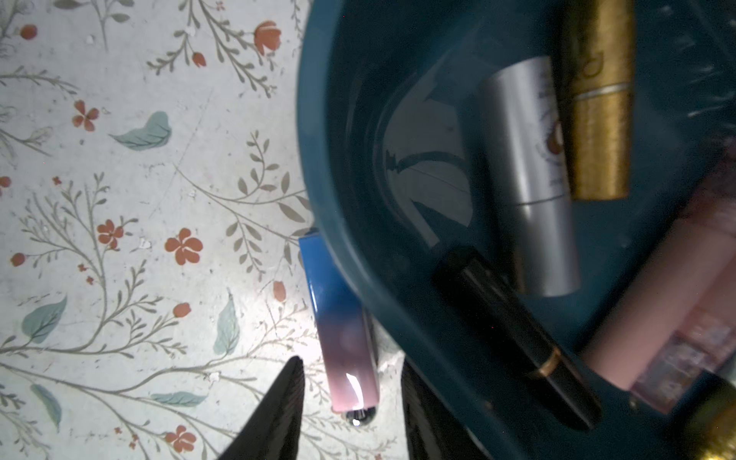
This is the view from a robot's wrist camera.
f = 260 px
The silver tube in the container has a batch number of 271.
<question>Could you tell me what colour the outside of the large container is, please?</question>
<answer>The container is dark teal blue.</answer>
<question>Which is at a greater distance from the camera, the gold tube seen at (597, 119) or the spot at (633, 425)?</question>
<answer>The spot at (633, 425).</answer>
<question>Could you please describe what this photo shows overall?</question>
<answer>A container with several cosmetic-style tubes in it sits on a surface printed with flowers and leaves. A slim rectangular tube lies on the surface just outside the container. Two gripper fingers reach in from the bottom edge of the photo.</answer>
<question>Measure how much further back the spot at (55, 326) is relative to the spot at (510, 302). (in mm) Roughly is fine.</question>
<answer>Roughly 33 mm.</answer>
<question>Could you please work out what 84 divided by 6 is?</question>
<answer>84 divided by 6 is 14.</answer>
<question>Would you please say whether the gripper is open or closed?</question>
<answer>The gripper is open.</answer>
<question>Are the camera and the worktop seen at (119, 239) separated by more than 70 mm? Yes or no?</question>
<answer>Yes.</answer>
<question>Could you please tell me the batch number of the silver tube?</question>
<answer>The batch number of the silver tube is 271.</answer>
